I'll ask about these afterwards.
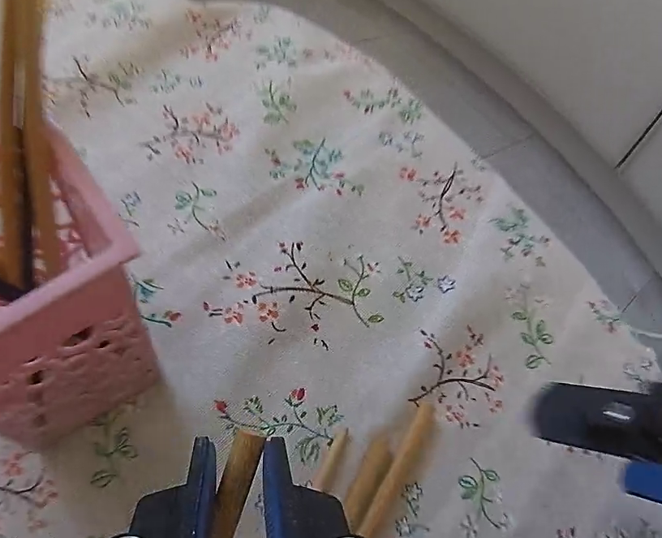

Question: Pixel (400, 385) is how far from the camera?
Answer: roughly 8.9 in

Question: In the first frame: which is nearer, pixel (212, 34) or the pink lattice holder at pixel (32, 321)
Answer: the pink lattice holder at pixel (32, 321)

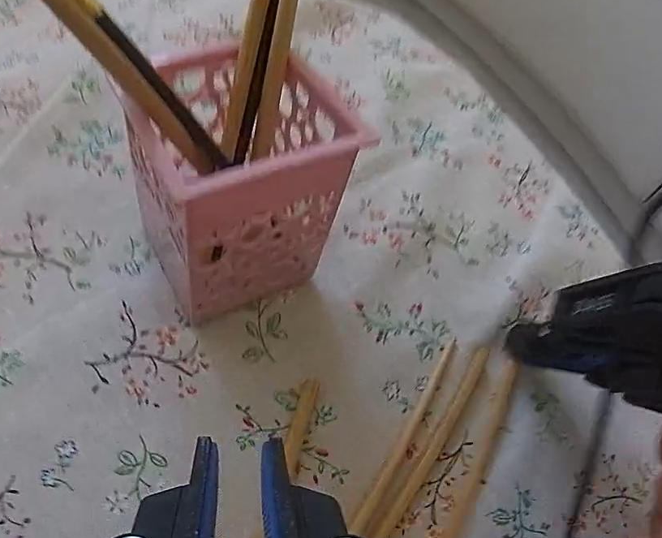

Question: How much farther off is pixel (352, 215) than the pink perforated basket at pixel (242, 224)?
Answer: roughly 4.2 in

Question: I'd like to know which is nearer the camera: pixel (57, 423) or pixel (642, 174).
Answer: pixel (57, 423)

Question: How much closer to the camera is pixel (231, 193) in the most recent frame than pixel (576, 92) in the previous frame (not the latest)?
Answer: 19.3 in

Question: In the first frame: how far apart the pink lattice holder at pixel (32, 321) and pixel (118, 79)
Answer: roughly 9.2 in

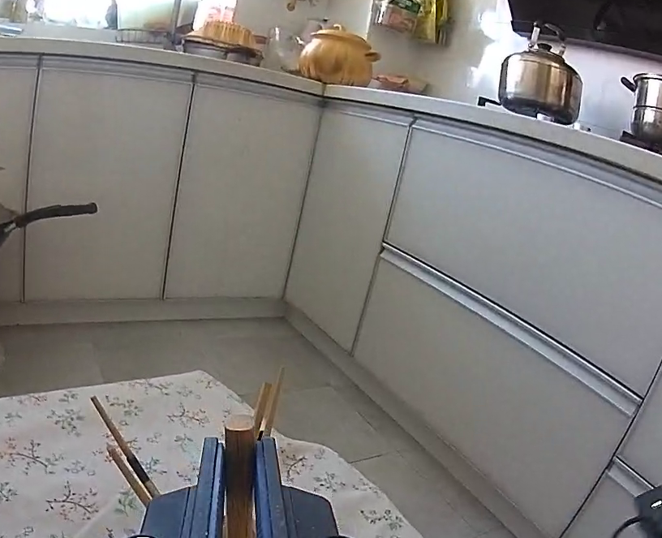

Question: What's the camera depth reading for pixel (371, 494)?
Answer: roughly 22.6 in

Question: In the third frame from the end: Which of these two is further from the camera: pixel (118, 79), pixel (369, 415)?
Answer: pixel (118, 79)

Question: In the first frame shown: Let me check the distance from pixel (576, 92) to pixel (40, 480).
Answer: roughly 30.4 in

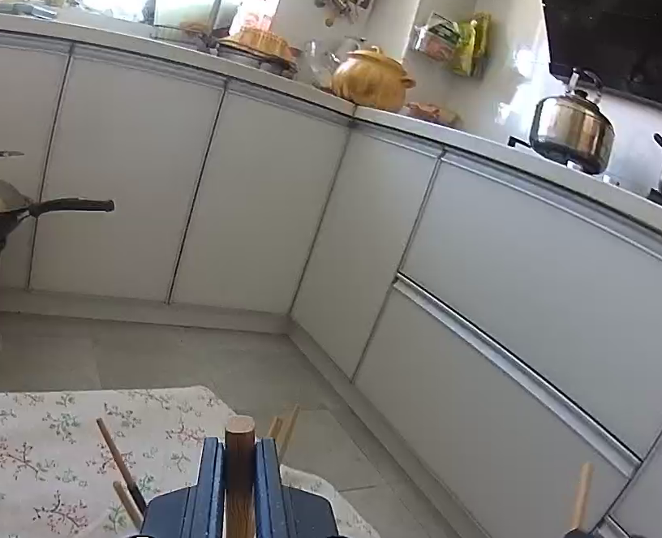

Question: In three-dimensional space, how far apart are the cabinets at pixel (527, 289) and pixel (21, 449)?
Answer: roughly 34.7 in

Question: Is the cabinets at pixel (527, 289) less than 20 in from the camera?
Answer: no

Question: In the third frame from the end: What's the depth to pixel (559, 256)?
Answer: roughly 12.5 in

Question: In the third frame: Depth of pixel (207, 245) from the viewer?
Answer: roughly 55.9 in

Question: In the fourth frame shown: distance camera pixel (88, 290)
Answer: roughly 48.9 in

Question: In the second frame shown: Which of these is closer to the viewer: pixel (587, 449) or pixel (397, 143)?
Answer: pixel (587, 449)

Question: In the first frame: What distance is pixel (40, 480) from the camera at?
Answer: roughly 6.7 in

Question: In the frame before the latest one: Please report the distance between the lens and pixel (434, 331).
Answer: roughly 43.5 in

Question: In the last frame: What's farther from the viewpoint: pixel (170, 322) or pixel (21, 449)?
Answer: pixel (170, 322)

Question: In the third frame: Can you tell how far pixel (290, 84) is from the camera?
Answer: roughly 53.7 in

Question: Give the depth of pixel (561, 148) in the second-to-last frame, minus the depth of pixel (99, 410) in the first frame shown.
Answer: 25.9 in

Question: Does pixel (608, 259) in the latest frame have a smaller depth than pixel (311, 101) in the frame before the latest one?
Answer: yes

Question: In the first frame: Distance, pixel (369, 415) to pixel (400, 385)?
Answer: roughly 0.8 in

